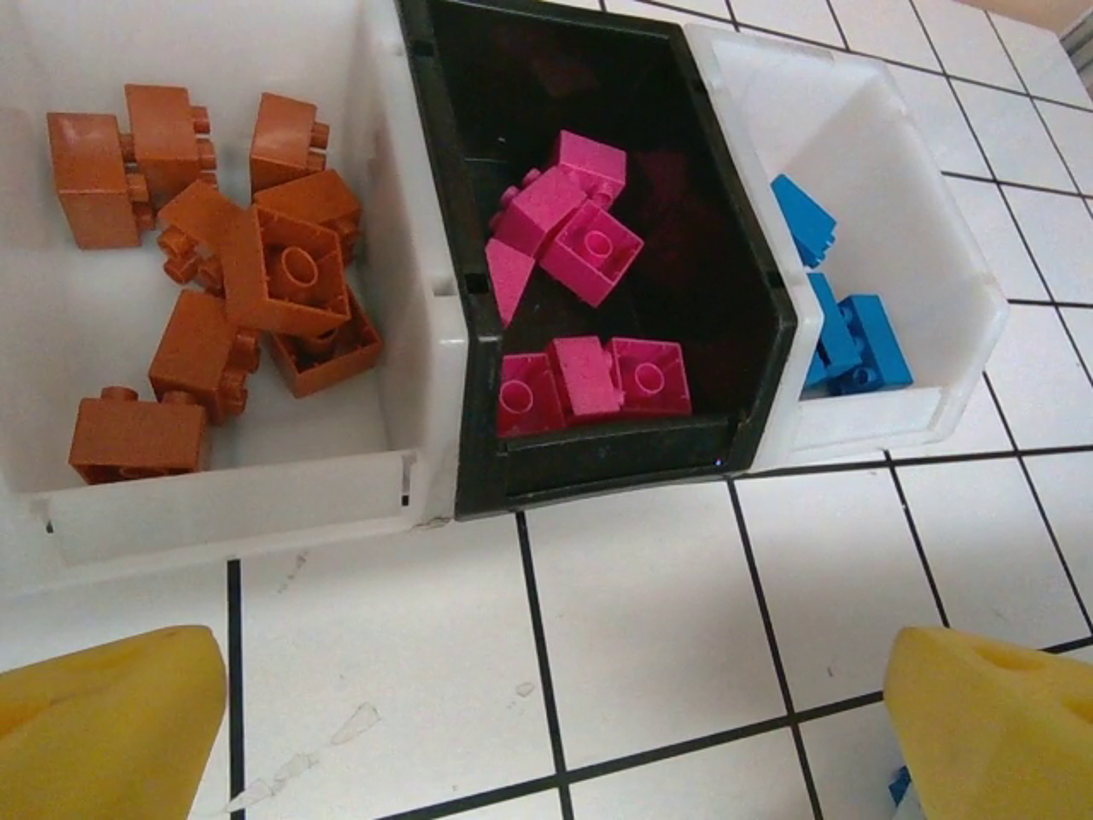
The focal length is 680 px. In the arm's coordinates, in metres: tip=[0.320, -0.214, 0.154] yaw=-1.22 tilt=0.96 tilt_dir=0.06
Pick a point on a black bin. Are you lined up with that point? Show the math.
Black bin: at (598, 475)
Going straight down, the gripper lands at: (378, 698)
Error right in the image ≈ 0.061 m
Error up in the image ≈ 0.071 m
Image right, in the arm's axes = (cos(yaw), sin(yaw)) = (cos(-1.22), sin(-1.22)) = (0.344, -0.939)
Image up, in the arm's axes = (-sin(yaw), cos(yaw)) = (0.939, 0.344)
Move = error right × image right + error up × image up = 0.061 × (0.344, -0.939) + 0.071 × (0.939, 0.344) = (0.088, -0.033) m
New position = tip + move = (0.320, -0.214) + (0.088, -0.033) = (0.408, -0.247) m
Length of the move = √(0.088² + (-0.033)²) = 0.094 m
Lined up (within 0.02 m)? 0.094 ≥ 0.02, so no
